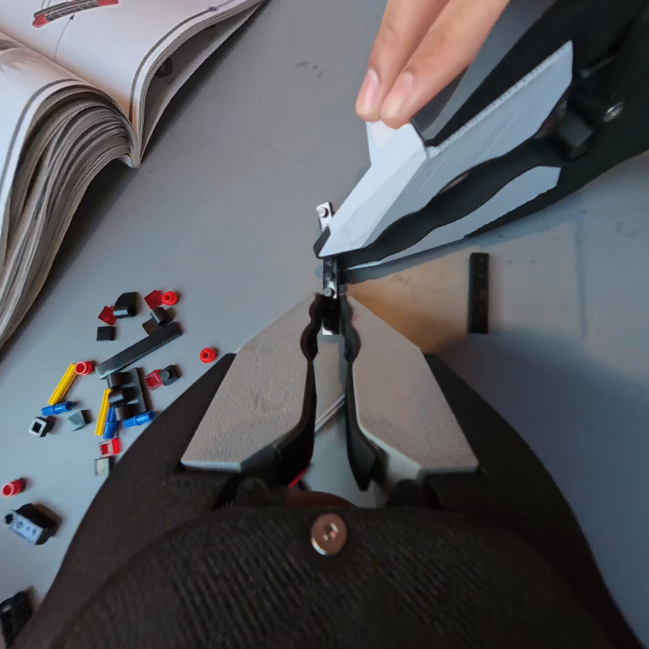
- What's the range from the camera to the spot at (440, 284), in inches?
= 5.9
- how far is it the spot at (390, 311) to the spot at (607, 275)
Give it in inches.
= 4.2
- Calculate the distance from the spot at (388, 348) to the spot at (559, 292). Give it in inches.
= 4.2
